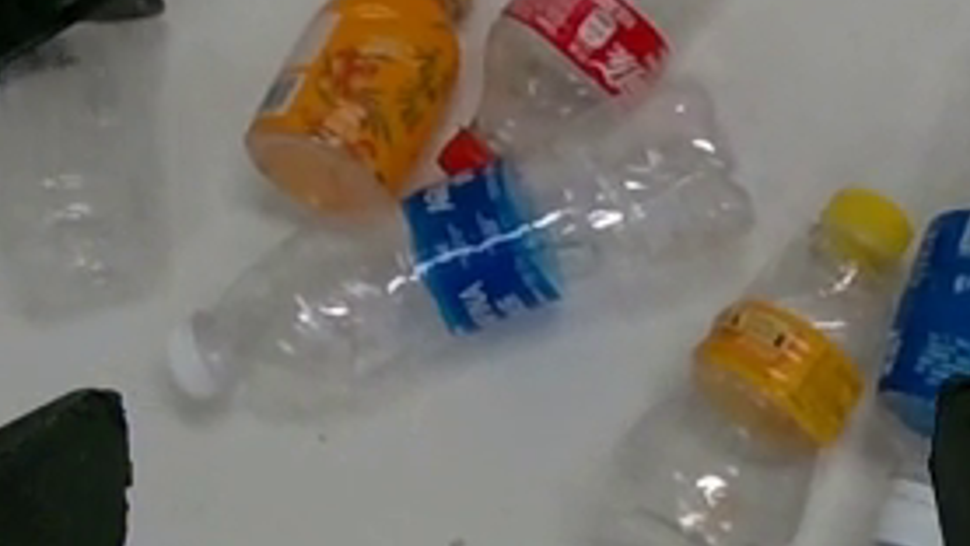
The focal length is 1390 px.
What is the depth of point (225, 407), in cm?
55.0
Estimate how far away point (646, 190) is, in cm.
52.9
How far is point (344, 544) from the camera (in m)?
0.518
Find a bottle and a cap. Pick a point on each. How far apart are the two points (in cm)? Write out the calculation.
Bottle: at (583, 40), depth ≈ 52.2 cm
Cap: at (863, 222), depth ≈ 48.8 cm
Difference across the image ≈ 12.0 cm
Depth difference = 52.2 - 48.8 = 3.4 cm
Straight-line distance = sqrt(difference across the image^2 + depth difference^2) = sqrt(12.0^2 + 3.4^2) = 12.5 cm
